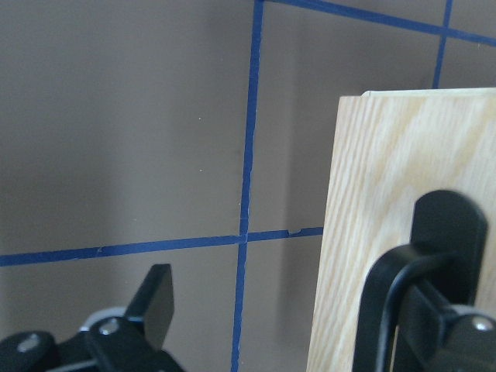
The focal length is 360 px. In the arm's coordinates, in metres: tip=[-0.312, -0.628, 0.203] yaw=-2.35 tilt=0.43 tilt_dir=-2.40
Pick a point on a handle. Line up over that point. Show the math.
Handle: pixel (390, 303)
Spot straight below the gripper: (181, 182)
Error right in the picture ≈ 0.025 m
Error up in the picture ≈ 0.000 m
Picture right, in the arm's axes = (cos(yaw), sin(yaw)) = (cos(-2.35), sin(-2.35)) = (-0.703, -0.711)
Picture up, in the arm's axes = (-sin(yaw), cos(yaw)) = (0.711, -0.703)
Move = error right × picture right + error up × picture up = 0.025 × (-0.703, -0.711) + 0.000 × (0.711, -0.703) = (-0.018, -0.018) m
New position = tip + move = (-0.312, -0.628) + (-0.018, -0.018) = (-0.330, -0.646) m
Distance to move = √((-0.018)² + (-0.018)²) = 0.025 m
Lined up to begin with (within 0.02 m)? 0.025 ≥ 0.02, so no
